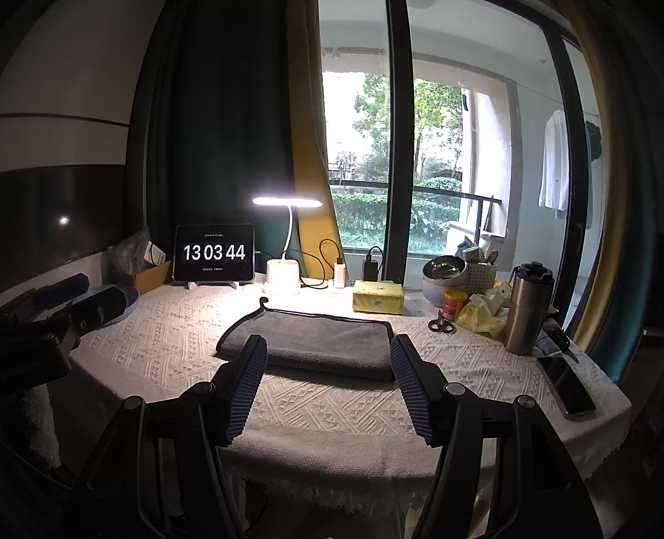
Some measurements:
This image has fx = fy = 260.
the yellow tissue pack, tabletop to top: 47 millimeters
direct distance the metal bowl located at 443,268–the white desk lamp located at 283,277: 441 millimeters
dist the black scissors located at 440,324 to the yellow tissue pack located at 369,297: 175 millimeters
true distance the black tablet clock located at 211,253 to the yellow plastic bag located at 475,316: 713 millimeters
